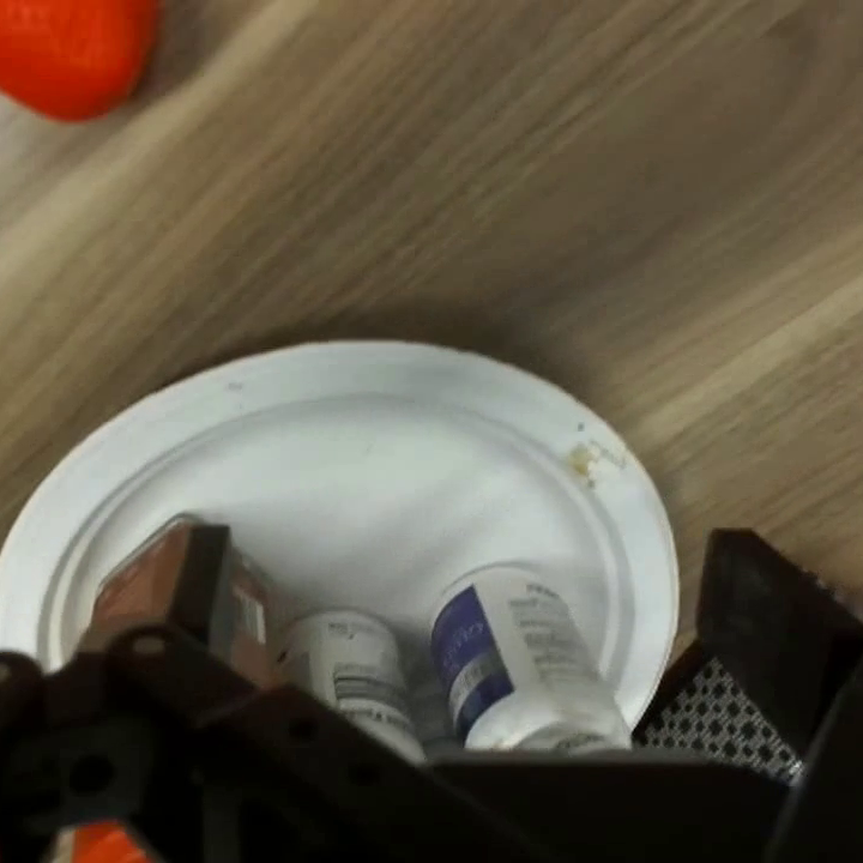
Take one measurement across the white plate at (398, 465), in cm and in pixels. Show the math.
Actual span: about 18.9 cm
Edge pixels: (38, 488), (672, 548)
Span in pixels = sqrt((672 - 38)^2 + (548 - 488)^2) = 637 px
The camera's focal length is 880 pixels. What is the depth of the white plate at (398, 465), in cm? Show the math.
Depth = focal length * actual span / span in pixels = 880 * 18.9 / 637 = 26.1 cm
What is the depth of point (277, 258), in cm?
24.0
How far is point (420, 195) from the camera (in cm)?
23.5
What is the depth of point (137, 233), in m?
0.23
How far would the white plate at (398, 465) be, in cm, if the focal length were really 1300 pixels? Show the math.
Depth = focal length * actual span / span in pixels = 1300 * 18.9 / 637 = 38.6 cm
